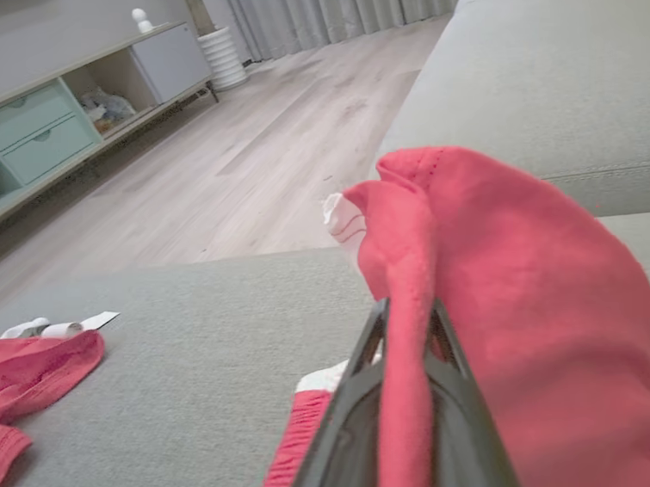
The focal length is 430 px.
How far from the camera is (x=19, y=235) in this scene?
2084 mm

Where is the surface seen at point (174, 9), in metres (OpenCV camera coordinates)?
(-0.997, -1.577, 3.191)

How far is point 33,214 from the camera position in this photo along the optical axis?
2.281 m

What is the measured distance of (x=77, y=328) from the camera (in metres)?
0.389

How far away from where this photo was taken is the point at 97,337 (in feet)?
1.148

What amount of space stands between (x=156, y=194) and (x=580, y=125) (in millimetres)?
1755

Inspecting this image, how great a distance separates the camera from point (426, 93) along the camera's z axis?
2.227 ft

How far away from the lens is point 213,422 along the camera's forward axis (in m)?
0.246

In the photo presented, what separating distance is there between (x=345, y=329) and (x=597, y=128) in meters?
0.360

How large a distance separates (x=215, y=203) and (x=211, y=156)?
564mm

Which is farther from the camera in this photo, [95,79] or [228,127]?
[95,79]

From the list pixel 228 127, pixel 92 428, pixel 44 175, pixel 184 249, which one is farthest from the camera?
pixel 228 127

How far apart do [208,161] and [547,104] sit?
1740 millimetres

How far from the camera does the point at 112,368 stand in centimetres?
33.3

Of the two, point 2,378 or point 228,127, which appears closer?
point 2,378

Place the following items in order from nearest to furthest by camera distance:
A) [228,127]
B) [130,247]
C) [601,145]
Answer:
[601,145] → [130,247] → [228,127]

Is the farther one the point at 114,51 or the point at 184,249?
the point at 114,51

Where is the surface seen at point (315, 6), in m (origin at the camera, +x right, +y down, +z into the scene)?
(-0.057, -1.806, 3.428)

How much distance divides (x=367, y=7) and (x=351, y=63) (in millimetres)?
893

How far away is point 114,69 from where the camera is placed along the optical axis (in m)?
2.560

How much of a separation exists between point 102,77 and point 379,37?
176.9cm

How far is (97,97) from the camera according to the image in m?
2.540

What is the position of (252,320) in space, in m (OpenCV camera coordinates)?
(-0.051, 0.056, 0.319)
